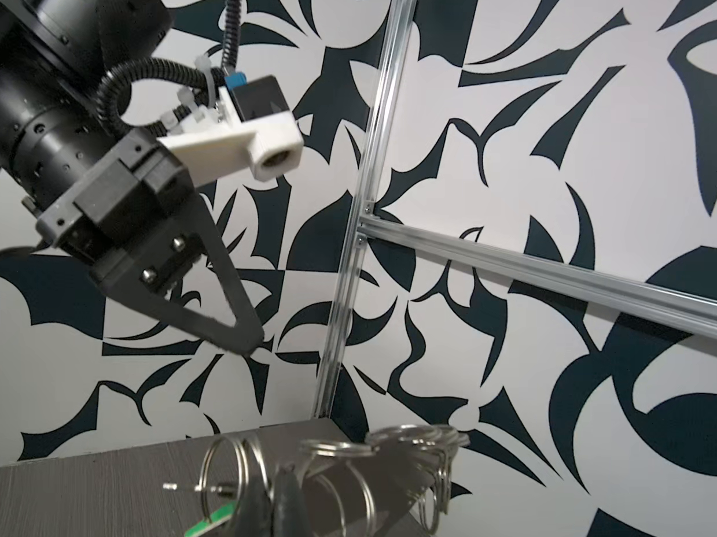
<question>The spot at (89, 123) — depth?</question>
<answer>0.185 meters.</answer>
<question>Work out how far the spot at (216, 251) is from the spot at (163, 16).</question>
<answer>0.133 meters.</answer>
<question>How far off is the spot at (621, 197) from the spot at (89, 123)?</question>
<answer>0.536 meters.</answer>
